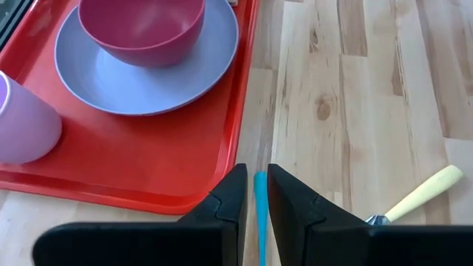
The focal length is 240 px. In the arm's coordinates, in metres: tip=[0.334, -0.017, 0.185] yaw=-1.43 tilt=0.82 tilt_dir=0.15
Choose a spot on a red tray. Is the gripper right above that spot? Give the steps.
Red tray: pixel (143, 163)
Going straight down, the gripper lands at: (250, 225)
Error right in the picture ~ -0.130 m
Error up in the picture ~ 0.071 m
Picture right, in the arm's axes = (cos(yaw), sin(yaw)) = (cos(-1.43), sin(-1.43)) = (0.140, -0.990)
Picture up, in the arm's axes = (-sin(yaw), cos(yaw)) = (0.990, 0.140)
Move = error right * picture right + error up * picture up = -0.130 * (0.140, -0.990) + 0.071 * (0.990, 0.140) = (0.052, 0.139) m
Goal = tip + move = (0.334, -0.017) + (0.052, 0.139) = (0.386, 0.122) m
Length of the move = sqrt(0.052**2 + 0.139**2) = 0.148 m
Lined up (within 0.02 m)? 0.148 >= 0.02, so no
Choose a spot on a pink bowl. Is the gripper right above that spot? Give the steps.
Pink bowl: pixel (145, 29)
Going straight down, the gripper lands at: (250, 225)
Error right in the picture ~ -0.149 m
Error up in the picture ~ 0.268 m
Picture right, in the arm's axes = (cos(yaw), sin(yaw)) = (cos(-1.43), sin(-1.43)) = (0.140, -0.990)
Picture up, in the arm's axes = (-sin(yaw), cos(yaw)) = (0.990, 0.140)
Move = error right * picture right + error up * picture up = -0.149 * (0.140, -0.990) + 0.268 * (0.990, 0.140) = (0.244, 0.185) m
Goal = tip + move = (0.334, -0.017) + (0.244, 0.185) = (0.578, 0.168) m
Length of the move = sqrt(0.244**2 + 0.185**2) = 0.306 m
Lined up (within 0.02 m)? 0.306 >= 0.02, so no
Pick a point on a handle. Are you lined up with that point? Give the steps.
Handle: pixel (442, 180)
Going straight down, the gripper lands at: (250, 225)
Error right in the picture ~ 0.222 m
Error up in the picture ~ 0.044 m
Picture right, in the arm's axes = (cos(yaw), sin(yaw)) = (cos(-1.43), sin(-1.43)) = (0.140, -0.990)
Picture up, in the arm's axes = (-sin(yaw), cos(yaw)) = (0.990, 0.140)
Move = error right * picture right + error up * picture up = 0.222 * (0.140, -0.990) + 0.044 * (0.990, 0.140) = (0.075, -0.214) m
Goal = tip + move = (0.334, -0.017) + (0.075, -0.214) = (0.409, -0.231) m
Length of the move = sqrt(0.075**2 + (-0.214)**2) = 0.227 m
Lined up (within 0.02 m)? 0.227 >= 0.02, so no
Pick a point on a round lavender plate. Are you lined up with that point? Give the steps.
Round lavender plate: pixel (127, 89)
Going straight down, the gripper lands at: (250, 225)
Error right in the picture ~ -0.166 m
Error up in the picture ~ 0.175 m
Picture right, in the arm's axes = (cos(yaw), sin(yaw)) = (cos(-1.43), sin(-1.43)) = (0.140, -0.990)
Picture up, in the arm's axes = (-sin(yaw), cos(yaw)) = (0.990, 0.140)
Move = error right * picture right + error up * picture up = -0.166 * (0.140, -0.990) + 0.175 * (0.990, 0.140) = (0.150, 0.189) m
Goal = tip + move = (0.334, -0.017) + (0.150, 0.189) = (0.484, 0.172) m
Length of the move = sqrt(0.150**2 + 0.189**2) = 0.241 m
Lined up (within 0.02 m)? 0.241 >= 0.02, so no
